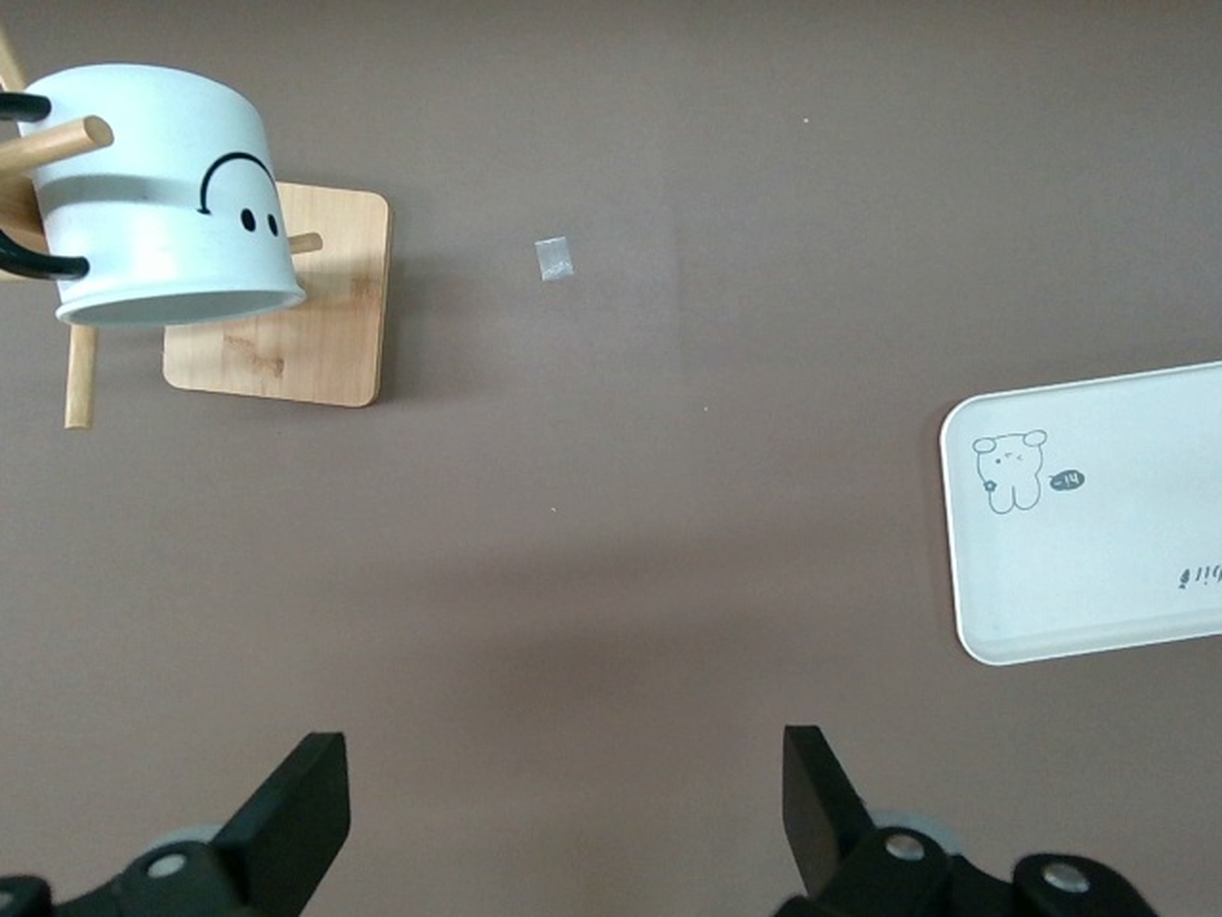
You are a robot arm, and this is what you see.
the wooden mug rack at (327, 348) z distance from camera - 0.556 meters.
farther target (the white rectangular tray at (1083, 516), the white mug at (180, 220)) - The white rectangular tray.
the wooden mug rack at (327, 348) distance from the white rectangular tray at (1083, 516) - 0.605 meters.
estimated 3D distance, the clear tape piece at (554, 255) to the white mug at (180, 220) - 0.314 meters.
